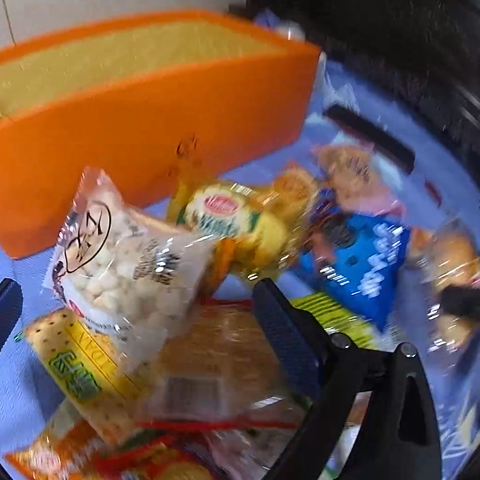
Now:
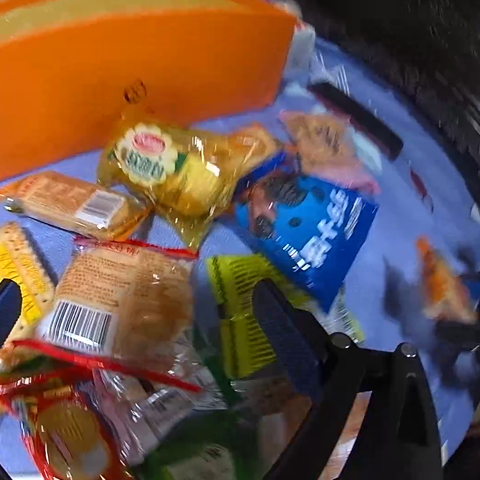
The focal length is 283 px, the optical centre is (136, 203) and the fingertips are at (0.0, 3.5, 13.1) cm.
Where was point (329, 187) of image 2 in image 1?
[370, 221]
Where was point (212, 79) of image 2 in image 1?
[252, 125]
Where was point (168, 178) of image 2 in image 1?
[243, 238]
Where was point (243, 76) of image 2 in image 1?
[278, 117]
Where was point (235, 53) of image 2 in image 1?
[272, 97]
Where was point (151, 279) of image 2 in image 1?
[241, 336]
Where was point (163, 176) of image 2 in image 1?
[238, 236]
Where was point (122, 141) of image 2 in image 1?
[192, 205]
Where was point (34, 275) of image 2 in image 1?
[120, 352]
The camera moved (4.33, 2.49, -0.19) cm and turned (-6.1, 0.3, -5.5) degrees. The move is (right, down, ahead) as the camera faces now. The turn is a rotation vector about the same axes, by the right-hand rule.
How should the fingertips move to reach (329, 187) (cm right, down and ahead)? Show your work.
Same point in image 1: (370, 221)
Lens distortion: too large to triangulate
Depth ≈ 15.8 cm
Right of the camera ≈ 13.0 cm
Down from the camera ≈ -1.1 cm
Offset = (right, down, depth) - fingertips = (13.0, -1.1, 15.8) - (0.0, 3.5, 13.1) = (13.0, -4.6, 2.7) cm
Between the fingers? no
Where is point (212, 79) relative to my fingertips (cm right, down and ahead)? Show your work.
Same point in image 1: (252, 125)
Lens distortion: too large to triangulate
Depth ≈ 22.6 cm
Right of the camera ≈ 6.7 cm
Down from the camera ≈ -11.0 cm
Offset = (right, down, depth) - fingertips = (6.7, -11.0, 22.6) - (0.0, 3.5, 13.1) = (6.7, -14.5, 9.5) cm
Between the fingers? no
